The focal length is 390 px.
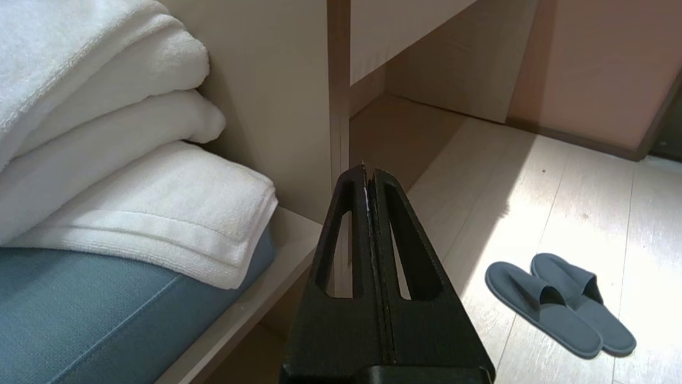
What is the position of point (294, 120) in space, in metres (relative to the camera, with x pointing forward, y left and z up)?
(0.418, 0.050, 0.077)

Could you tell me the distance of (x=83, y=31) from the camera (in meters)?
0.328

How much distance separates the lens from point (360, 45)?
0.396m

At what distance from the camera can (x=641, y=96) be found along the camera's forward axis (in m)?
1.255

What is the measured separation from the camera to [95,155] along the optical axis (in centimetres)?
34.6

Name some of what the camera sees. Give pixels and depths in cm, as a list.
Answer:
- slippers (558,308): 87.3 cm
- blue-cushioned bench (66,320): 27.9 cm

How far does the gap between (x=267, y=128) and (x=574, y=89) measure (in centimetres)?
128.8

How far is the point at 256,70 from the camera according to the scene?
40.6 centimetres

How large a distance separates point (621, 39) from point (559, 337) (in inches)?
37.46

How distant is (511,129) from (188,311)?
4.713 ft

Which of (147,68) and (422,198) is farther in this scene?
(422,198)

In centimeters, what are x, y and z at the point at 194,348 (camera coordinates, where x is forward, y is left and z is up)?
(36.1, 13.8, -14.8)

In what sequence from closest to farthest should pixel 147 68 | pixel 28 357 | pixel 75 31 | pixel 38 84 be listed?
1. pixel 28 357
2. pixel 38 84
3. pixel 75 31
4. pixel 147 68

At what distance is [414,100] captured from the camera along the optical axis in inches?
65.50

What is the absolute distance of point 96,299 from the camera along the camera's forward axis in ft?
0.963

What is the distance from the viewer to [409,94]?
166.1 centimetres

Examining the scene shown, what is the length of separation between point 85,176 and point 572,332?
932 millimetres

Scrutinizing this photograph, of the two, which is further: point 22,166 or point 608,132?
point 608,132
